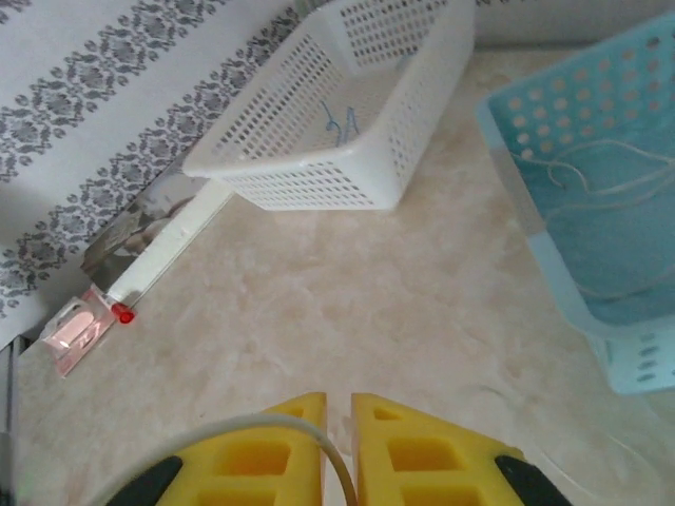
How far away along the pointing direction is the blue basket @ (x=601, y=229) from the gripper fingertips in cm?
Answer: 19.2
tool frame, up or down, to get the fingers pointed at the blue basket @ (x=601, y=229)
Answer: down
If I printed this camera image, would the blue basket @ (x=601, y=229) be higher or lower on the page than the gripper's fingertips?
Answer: higher
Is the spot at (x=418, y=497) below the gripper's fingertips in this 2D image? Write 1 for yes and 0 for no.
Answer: 1
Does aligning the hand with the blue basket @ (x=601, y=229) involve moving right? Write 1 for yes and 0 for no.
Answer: 1
